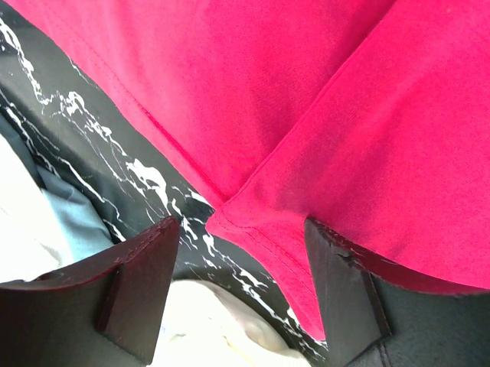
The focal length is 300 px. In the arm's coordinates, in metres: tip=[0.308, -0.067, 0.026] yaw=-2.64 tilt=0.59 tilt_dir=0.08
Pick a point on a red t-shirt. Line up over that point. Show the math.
Red t-shirt: pixel (334, 111)
Where the gripper would land: (250, 215)
Offset right in the picture ≈ 0.030 m
Offset up in the picture ≈ 0.061 m
Picture right, in the arm's axes = (cos(yaw), sin(yaw)) = (cos(-2.64), sin(-2.64)) = (-0.877, -0.481)
Picture up, in the arm's axes = (-sin(yaw), cos(yaw)) = (0.481, -0.877)
Move = offset right × picture right + offset up × picture up = 0.030 × (-0.877, -0.481) + 0.061 × (0.481, -0.877) = (0.003, -0.068) m
Goal = tip + move = (0.308, -0.067) + (0.003, -0.068) = (0.311, -0.135) m
Distance to move = √(0.003² + (-0.068)²) = 0.068 m
Already lined up (within 0.02 m)? 0.068 ≥ 0.02, so no
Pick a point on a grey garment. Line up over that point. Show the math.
Grey garment: pixel (86, 232)
Where the gripper would land: (250, 215)
Offset right in the picture ≈ -0.188 m
Offset up in the picture ≈ -0.111 m
Picture right, in the arm's axes = (cos(yaw), sin(yaw)) = (cos(-2.64), sin(-2.64)) = (-0.877, -0.481)
Picture up, in the arm's axes = (-sin(yaw), cos(yaw)) = (0.481, -0.877)
Move = offset right × picture right + offset up × picture up = -0.188 × (-0.877, -0.481) + (-0.111) × (0.481, -0.877) = (0.111, 0.188) m
Goal = tip + move = (0.308, -0.067) + (0.111, 0.188) = (0.419, 0.121) m
Distance to move = √(0.111² + 0.188²) = 0.218 m
Already lined up (within 0.02 m)? 0.218 ≥ 0.02, so no
